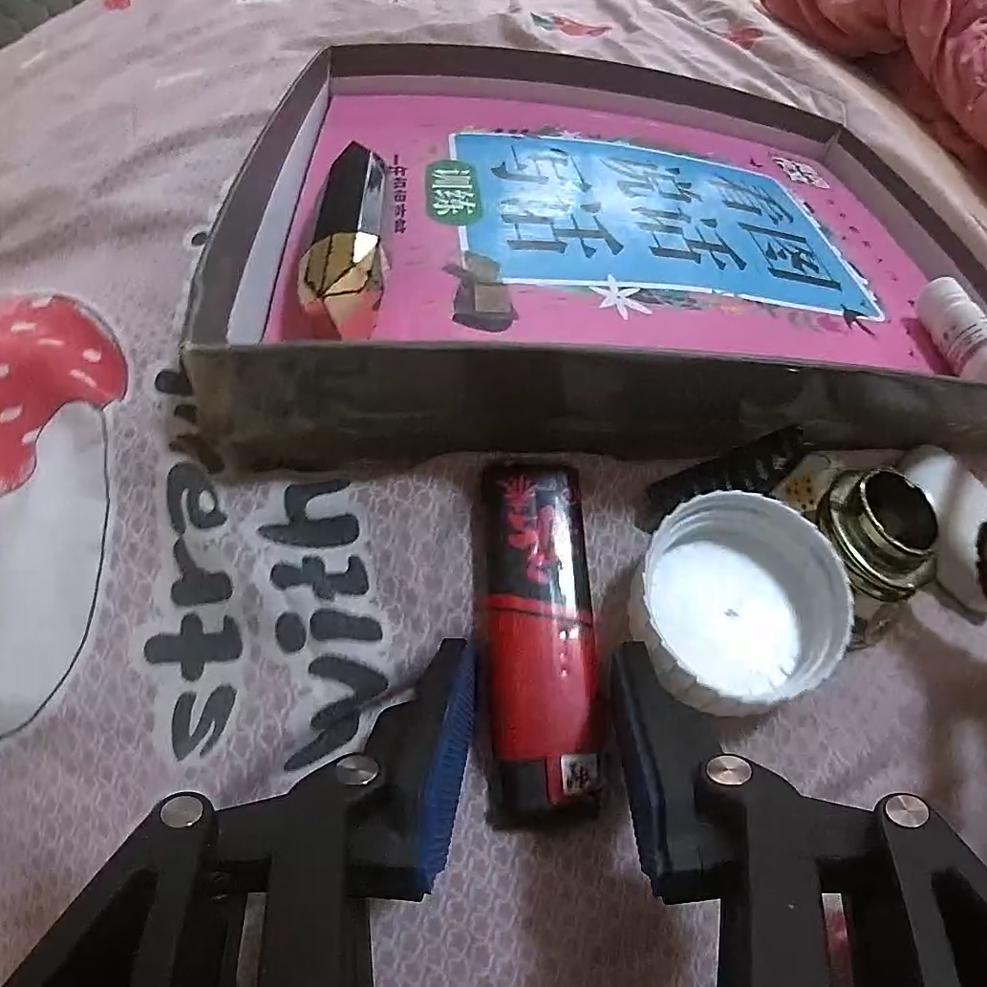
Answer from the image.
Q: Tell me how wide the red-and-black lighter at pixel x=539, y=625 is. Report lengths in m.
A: 0.023 m.
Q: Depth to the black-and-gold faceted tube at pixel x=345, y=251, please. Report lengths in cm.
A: 13.4 cm.
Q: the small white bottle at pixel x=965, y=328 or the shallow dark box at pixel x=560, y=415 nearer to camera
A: The shallow dark box.
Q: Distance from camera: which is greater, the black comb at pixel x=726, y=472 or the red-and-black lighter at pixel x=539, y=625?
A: The black comb.
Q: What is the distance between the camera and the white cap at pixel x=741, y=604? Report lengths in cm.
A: 12.6 cm.
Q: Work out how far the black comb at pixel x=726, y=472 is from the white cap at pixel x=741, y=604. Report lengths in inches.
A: 1.4 in.
